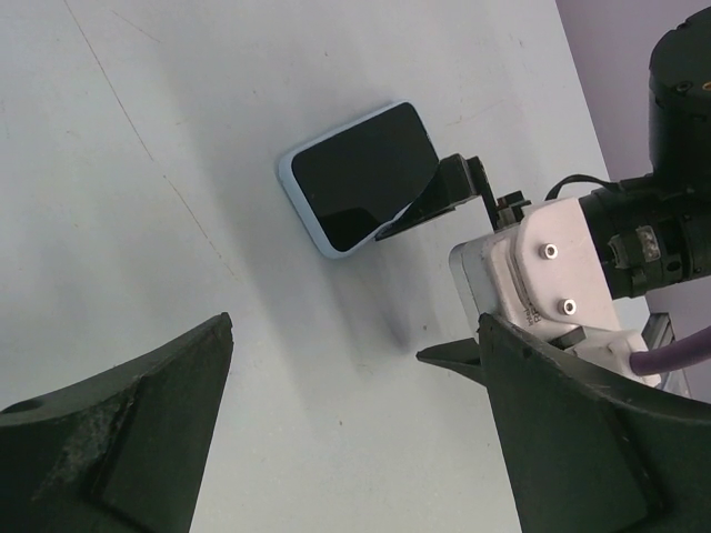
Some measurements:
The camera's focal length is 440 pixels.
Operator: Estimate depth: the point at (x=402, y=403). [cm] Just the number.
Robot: 31.2
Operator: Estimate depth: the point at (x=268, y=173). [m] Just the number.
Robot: 0.266
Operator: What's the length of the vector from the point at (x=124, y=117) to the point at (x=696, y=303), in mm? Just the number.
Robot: 887
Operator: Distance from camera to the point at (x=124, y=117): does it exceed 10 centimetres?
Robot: yes
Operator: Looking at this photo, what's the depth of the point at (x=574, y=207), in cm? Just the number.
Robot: 15.2
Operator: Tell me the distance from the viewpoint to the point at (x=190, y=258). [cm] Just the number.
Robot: 22.7
